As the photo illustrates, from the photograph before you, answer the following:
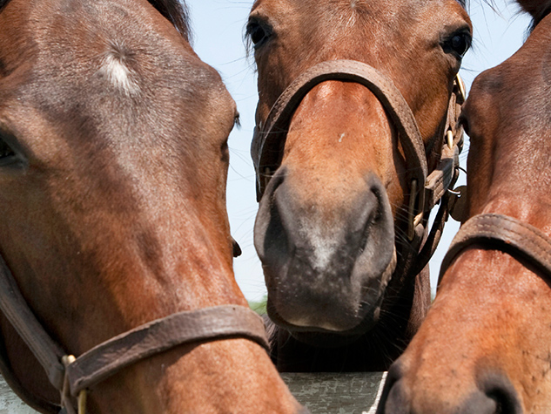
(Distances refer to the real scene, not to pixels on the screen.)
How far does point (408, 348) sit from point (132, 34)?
1.24 meters

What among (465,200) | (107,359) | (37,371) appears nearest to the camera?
(107,359)

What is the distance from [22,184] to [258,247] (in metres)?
0.74

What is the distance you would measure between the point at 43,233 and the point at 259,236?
68 centimetres

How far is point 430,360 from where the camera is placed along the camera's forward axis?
188cm

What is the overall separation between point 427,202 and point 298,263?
85cm

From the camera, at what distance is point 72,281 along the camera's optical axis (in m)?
1.95

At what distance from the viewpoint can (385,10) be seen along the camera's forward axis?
2948 mm

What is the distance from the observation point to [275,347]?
3.52 meters

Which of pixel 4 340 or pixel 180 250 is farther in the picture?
pixel 4 340

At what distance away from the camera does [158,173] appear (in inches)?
78.1

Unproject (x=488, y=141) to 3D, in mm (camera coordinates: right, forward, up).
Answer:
(733, 2520, 224)

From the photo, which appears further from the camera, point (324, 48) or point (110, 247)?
point (324, 48)

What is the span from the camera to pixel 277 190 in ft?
7.76

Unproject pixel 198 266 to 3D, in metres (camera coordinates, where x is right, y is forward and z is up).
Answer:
(-0.20, 1.88, -0.15)

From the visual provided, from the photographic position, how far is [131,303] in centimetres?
185

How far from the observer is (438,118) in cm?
301

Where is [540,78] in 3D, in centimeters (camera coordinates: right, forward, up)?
(89, 246, 43)

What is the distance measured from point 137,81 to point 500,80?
127cm

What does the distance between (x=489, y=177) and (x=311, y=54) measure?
88cm

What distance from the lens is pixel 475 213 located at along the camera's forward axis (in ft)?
8.04

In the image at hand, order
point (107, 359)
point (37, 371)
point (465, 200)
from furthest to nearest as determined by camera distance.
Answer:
point (465, 200)
point (37, 371)
point (107, 359)
